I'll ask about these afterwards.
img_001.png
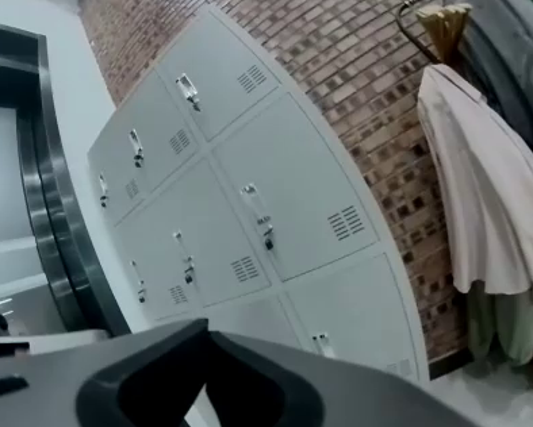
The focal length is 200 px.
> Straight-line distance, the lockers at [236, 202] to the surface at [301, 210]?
Looks like 0.177 m.
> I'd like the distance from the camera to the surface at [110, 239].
That's 0.723 m.
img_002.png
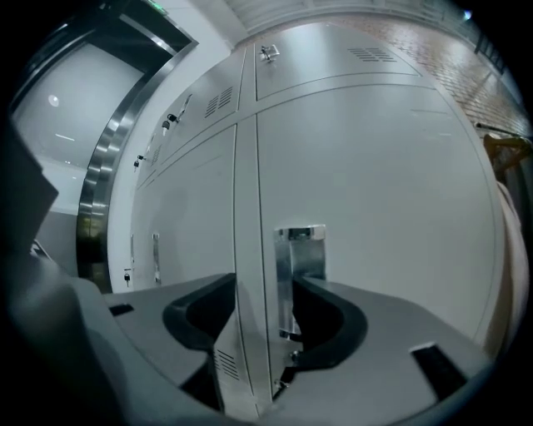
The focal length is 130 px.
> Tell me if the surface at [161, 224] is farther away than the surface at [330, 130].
Yes
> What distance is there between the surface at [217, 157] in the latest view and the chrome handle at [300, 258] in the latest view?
Close to 0.157 m.
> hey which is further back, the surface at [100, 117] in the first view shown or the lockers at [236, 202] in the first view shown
The surface at [100, 117] in the first view shown is the farther one.
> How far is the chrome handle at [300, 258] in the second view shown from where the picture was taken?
It's roughly 0.095 m from the lens.
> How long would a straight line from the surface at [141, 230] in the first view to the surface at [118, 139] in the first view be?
About 0.407 m apart.
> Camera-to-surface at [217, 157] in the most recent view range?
Around 0.156 m.
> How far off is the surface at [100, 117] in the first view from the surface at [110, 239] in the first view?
roughly 0.962 m
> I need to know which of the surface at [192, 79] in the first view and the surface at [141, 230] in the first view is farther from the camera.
I'd go with the surface at [141, 230] in the first view.
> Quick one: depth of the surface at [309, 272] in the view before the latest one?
Approximately 0.521 m.
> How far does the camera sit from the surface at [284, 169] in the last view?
0.112 m.
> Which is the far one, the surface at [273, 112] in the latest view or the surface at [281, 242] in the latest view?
It's the surface at [273, 112] in the latest view.
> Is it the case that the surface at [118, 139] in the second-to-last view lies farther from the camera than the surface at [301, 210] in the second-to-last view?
Yes
